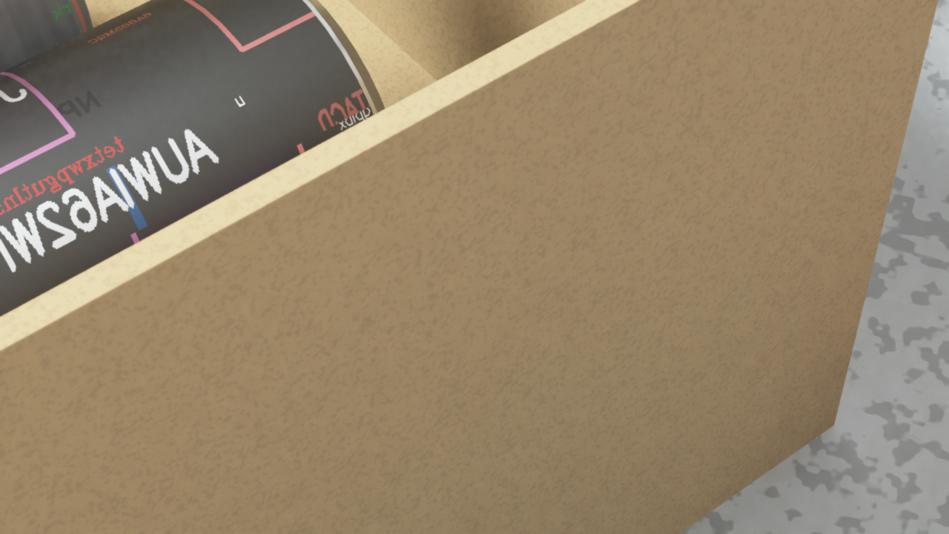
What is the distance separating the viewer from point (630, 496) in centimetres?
40.7

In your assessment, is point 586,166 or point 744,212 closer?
point 586,166

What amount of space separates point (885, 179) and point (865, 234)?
0.015 m

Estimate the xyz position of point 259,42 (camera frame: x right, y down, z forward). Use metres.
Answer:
(-0.046, -0.048, 0.427)

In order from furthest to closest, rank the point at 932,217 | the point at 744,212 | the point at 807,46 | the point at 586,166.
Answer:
the point at 932,217 > the point at 744,212 > the point at 807,46 > the point at 586,166

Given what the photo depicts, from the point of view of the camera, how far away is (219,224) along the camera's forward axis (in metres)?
0.266

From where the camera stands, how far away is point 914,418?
0.457 m

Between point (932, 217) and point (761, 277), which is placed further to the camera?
point (932, 217)

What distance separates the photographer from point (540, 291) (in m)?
0.331

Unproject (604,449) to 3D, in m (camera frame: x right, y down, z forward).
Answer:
(0.025, 0.035, 0.385)

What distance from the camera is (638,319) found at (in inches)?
14.18

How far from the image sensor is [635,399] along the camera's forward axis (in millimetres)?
380

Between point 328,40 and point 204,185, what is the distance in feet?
0.142

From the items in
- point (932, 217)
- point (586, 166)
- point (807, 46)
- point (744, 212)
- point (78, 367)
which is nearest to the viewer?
point (78, 367)

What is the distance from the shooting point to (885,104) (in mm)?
370

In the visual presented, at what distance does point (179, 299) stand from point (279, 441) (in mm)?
46

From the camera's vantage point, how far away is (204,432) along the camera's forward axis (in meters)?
0.293

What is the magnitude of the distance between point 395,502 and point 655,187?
7.0cm

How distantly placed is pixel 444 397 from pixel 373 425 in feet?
0.050

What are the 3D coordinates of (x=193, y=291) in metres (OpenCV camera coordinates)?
(-0.038, 0.003, 0.270)

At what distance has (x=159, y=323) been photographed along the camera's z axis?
0.270m

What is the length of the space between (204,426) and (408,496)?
6.3 cm

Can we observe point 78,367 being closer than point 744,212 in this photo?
Yes
